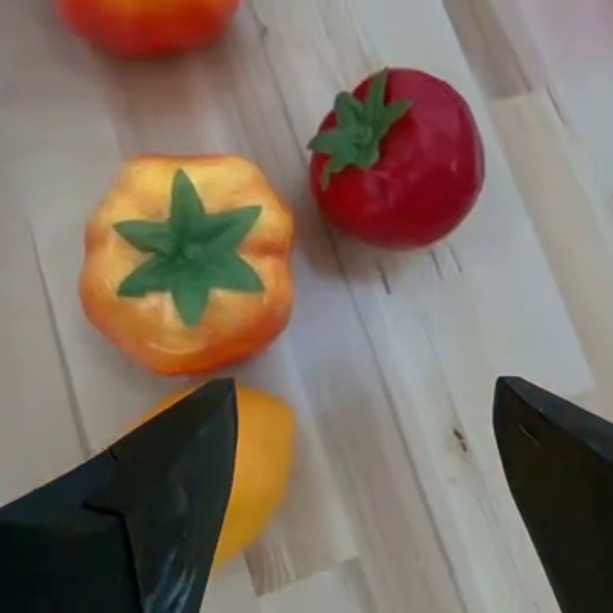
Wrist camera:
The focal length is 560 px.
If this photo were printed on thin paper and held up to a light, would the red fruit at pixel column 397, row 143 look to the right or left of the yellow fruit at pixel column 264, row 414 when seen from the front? right
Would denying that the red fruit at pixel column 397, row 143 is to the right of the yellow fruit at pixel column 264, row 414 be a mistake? yes
